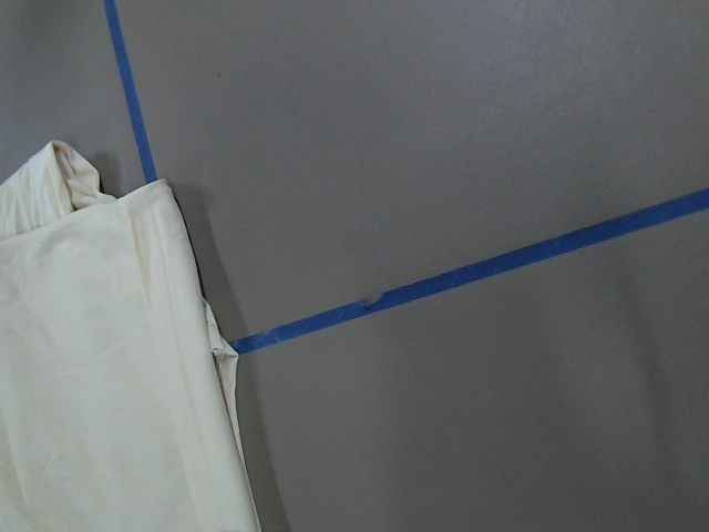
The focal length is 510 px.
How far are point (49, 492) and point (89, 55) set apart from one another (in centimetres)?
33.2

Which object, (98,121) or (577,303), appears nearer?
(577,303)

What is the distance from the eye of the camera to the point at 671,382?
0.263 m

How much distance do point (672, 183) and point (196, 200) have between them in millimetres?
293

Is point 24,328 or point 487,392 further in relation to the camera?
point 24,328

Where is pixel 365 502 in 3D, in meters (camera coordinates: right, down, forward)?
(0.006, 0.144, 0.308)

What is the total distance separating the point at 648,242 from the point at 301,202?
201 mm

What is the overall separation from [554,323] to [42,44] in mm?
443

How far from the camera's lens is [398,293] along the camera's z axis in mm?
308

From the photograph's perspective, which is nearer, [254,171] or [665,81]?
[665,81]

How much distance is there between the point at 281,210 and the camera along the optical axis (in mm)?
337

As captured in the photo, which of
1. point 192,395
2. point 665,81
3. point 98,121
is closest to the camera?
point 665,81

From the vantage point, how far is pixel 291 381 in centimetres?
32.9

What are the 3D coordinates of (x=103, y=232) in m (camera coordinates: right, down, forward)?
(-0.183, -0.023, 0.372)

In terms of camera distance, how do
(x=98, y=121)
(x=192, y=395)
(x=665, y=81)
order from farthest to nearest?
(x=98, y=121), (x=192, y=395), (x=665, y=81)

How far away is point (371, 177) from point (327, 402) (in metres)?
0.143

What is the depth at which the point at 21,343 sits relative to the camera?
39.8cm

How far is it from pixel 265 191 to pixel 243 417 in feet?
0.496

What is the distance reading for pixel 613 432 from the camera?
27.0cm

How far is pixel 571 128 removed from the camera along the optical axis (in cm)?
28.5

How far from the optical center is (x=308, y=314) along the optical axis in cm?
32.6

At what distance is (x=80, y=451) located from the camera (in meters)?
0.370

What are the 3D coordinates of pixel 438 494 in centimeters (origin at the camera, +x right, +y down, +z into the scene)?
(4.7, 13.3, 29.5)
